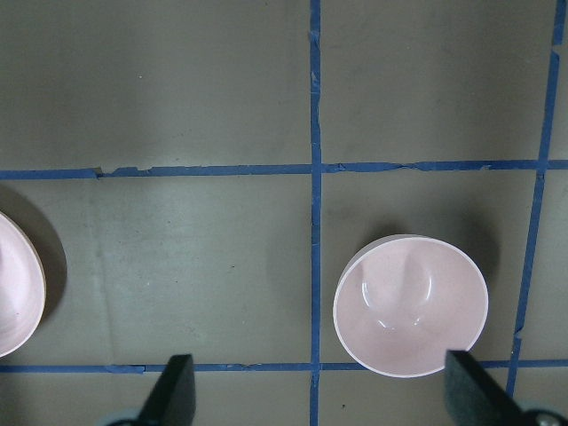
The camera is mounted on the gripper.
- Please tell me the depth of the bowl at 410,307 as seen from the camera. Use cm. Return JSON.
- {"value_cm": 46.5}
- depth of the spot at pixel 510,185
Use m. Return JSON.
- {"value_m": 0.434}
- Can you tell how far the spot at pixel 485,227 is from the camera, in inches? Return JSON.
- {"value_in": 17.6}
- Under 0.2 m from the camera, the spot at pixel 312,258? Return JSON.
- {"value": false}
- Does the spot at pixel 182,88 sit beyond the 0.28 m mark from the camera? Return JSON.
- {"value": true}
